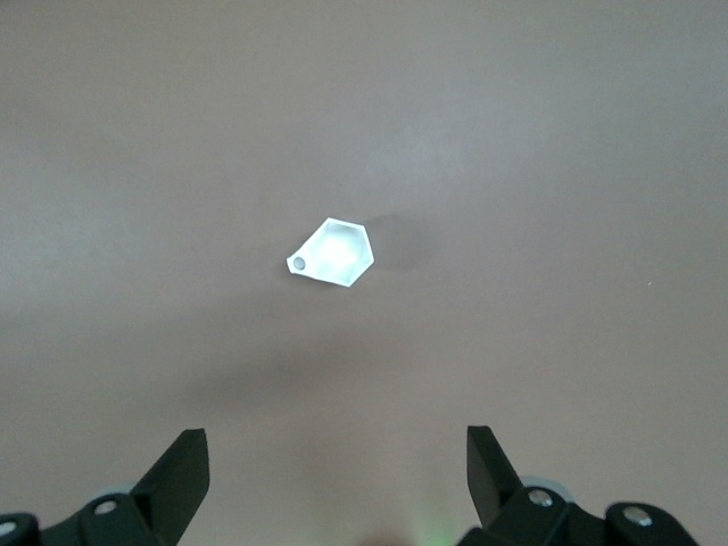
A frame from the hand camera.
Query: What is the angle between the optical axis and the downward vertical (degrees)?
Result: 9 degrees
